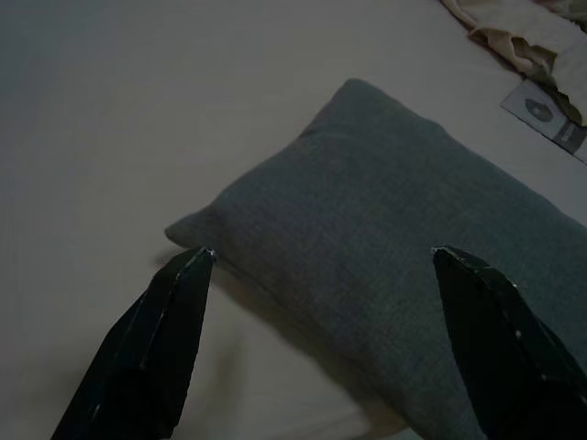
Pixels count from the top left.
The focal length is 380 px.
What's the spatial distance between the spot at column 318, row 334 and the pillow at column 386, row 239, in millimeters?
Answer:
Just about 77mm.
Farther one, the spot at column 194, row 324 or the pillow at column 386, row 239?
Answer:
That would be the pillow at column 386, row 239.
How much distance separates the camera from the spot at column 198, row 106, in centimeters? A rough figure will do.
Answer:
Roughly 47cm from the viewpoint.
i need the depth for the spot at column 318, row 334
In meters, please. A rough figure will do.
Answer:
It's roughly 0.25m from the lens.
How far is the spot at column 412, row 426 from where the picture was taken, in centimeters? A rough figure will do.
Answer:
Estimated at 24cm.
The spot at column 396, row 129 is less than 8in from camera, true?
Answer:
no
